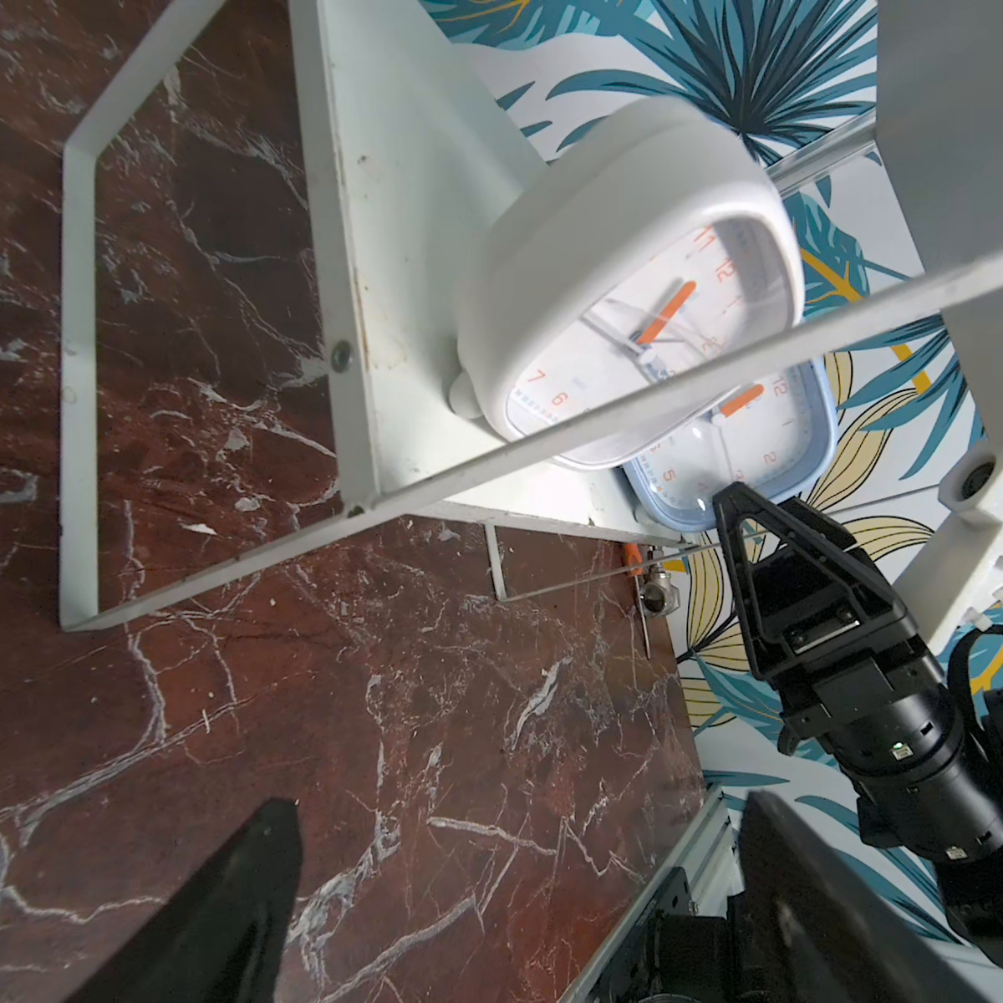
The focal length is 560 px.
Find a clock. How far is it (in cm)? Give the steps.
Position in the image: (634, 269)
Edge pixels: (456, 320), (775, 188)
Apparent span = sqrt((775 - 456)**2 + (320 - 188)**2) = 345 px
True span ~ 8.2 cm
Distance from the camera = focal length * true span / apparent span = 560 * 8.2 / 345 = 13.3 cm
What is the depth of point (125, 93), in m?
0.23
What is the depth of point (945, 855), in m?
0.27
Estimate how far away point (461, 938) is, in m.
0.33
